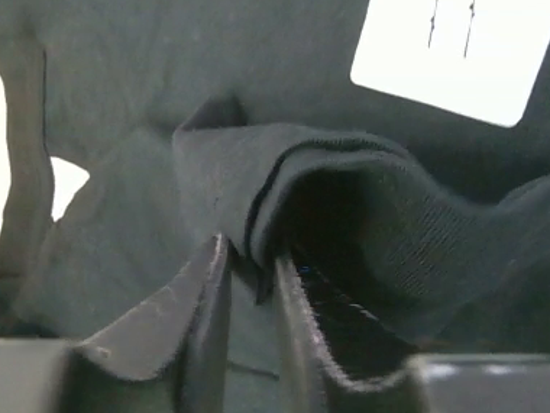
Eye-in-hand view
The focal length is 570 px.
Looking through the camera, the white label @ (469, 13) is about 6.0 in away.
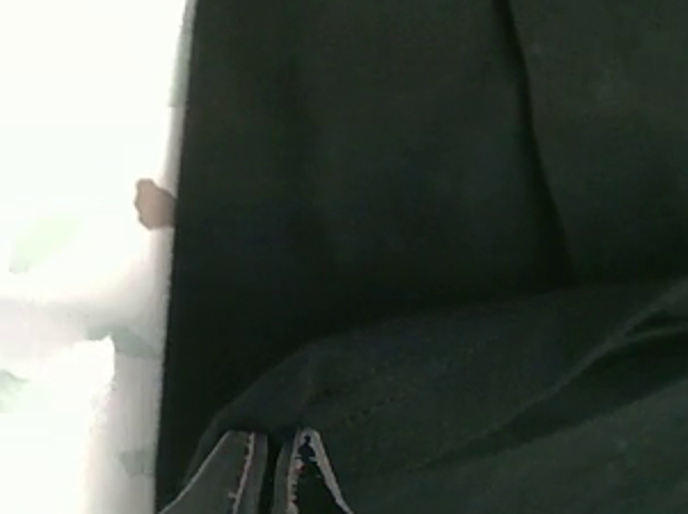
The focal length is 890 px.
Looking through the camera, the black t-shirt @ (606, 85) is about 8.3 in away.
